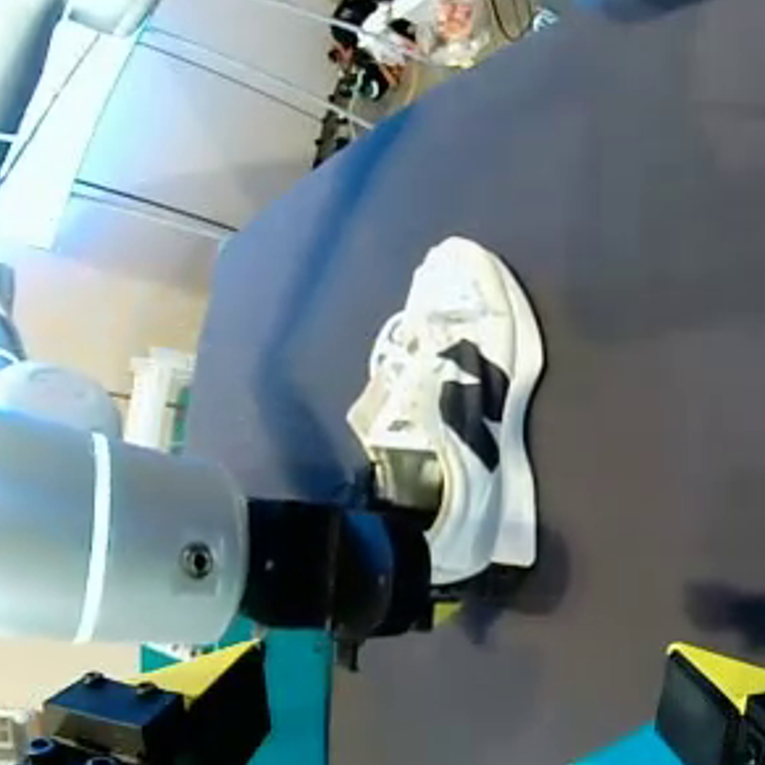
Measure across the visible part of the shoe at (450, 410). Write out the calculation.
Physical span: about 13.1 cm
Endpoints: (353, 407), (527, 414)
Apparent span = sqrt((527 - 353)^2 + (414 - 407)^2) = 174 px
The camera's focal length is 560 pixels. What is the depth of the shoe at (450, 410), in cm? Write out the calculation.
Distance from the camera = focal length * physical span / apparent span = 560 * 13.1 / 174 = 42.2 cm
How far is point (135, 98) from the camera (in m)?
1.760
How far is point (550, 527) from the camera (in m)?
0.409
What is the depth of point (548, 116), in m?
0.471
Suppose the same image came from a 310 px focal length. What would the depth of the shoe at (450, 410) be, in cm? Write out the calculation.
Distance from the camera = focal length * physical span / apparent span = 310 * 13.1 / 174 = 23.3 cm
